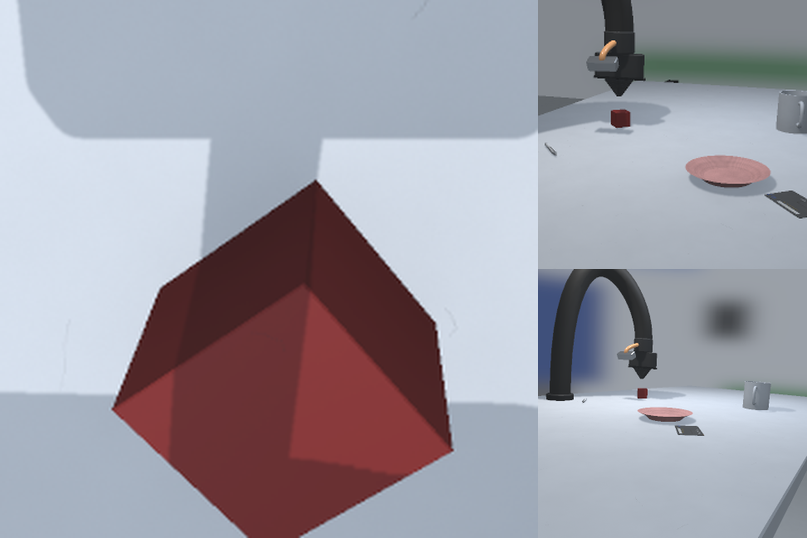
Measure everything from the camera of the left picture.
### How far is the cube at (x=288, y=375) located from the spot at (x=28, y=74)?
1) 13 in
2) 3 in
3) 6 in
2

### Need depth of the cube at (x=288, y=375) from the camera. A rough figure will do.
5 in

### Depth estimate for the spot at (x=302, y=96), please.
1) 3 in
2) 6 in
2

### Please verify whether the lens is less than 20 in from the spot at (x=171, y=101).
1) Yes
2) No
1

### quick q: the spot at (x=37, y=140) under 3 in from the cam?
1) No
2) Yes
1

